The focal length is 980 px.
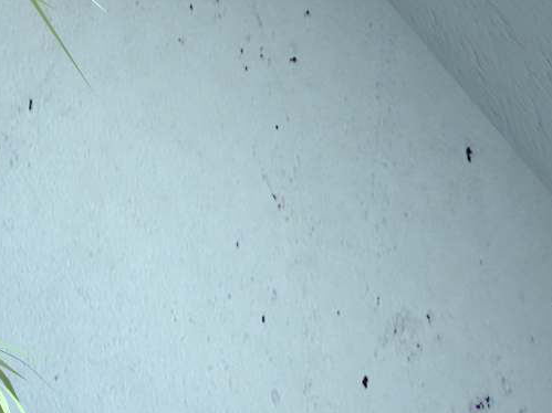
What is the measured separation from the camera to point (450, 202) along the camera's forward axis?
1495 millimetres

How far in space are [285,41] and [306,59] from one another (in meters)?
0.04

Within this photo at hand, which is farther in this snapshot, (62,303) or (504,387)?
(504,387)

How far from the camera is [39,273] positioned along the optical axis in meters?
1.39

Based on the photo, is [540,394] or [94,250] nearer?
[94,250]

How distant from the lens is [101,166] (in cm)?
141

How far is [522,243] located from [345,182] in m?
0.28

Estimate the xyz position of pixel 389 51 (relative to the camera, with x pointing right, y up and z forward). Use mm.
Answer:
(168, 232, 1493)

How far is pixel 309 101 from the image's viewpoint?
4.82 ft

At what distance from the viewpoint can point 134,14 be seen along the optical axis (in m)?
1.43

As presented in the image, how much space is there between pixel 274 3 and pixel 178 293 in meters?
0.45

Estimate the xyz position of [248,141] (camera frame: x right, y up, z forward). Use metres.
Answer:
(-0.04, 0.10, 1.45)

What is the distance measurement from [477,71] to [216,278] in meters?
0.47

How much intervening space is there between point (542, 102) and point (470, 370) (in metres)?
0.41

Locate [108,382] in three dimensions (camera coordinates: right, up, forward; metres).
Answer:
(-0.24, -0.25, 1.40)

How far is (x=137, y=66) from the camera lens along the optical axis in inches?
56.3

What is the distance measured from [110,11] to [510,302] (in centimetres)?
73

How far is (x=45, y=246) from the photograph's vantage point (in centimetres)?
139

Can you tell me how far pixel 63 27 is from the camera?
1.41 meters

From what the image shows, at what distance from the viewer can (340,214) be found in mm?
1467
